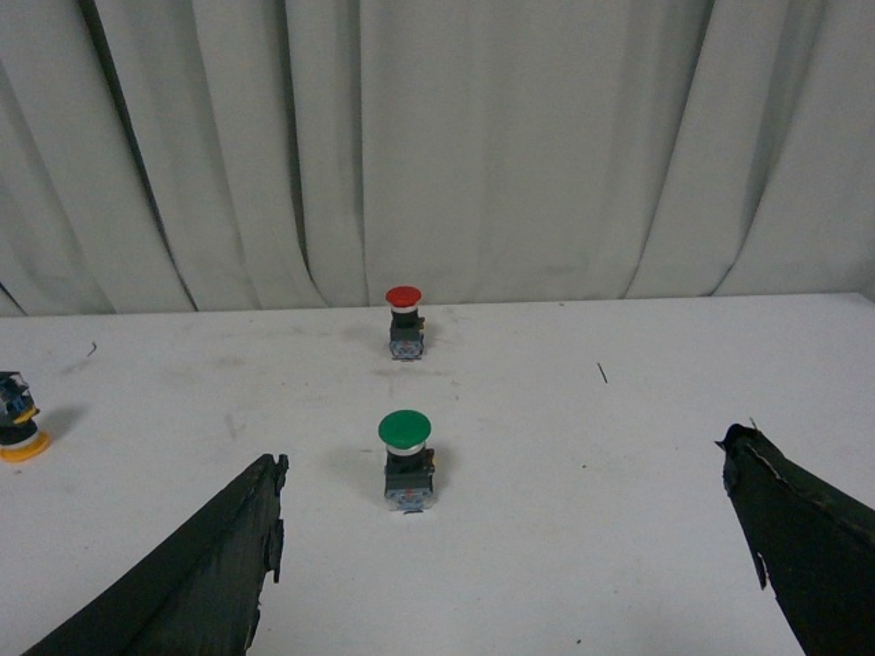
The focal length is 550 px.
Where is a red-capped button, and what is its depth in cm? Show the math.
Position in the image: (402, 297)
Edge pixels: (386, 296), (421, 296)
Span in the image = 421 - 386 = 35 px
Physical span ≈ 3.7 cm
Depth = focal length × physical span / span in the image = 550 × 3.7 / 35 = 58.1 cm
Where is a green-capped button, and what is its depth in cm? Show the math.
Position in the image: (405, 429)
Edge pixels: (379, 429), (429, 429)
Span in the image = 429 - 379 = 50 px
Physical span ≈ 3.6 cm
Depth = focal length × physical span / span in the image = 550 × 3.6 / 50 = 39.6 cm
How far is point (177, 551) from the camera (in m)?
0.074
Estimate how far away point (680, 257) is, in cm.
66.3
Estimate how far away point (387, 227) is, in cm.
63.2
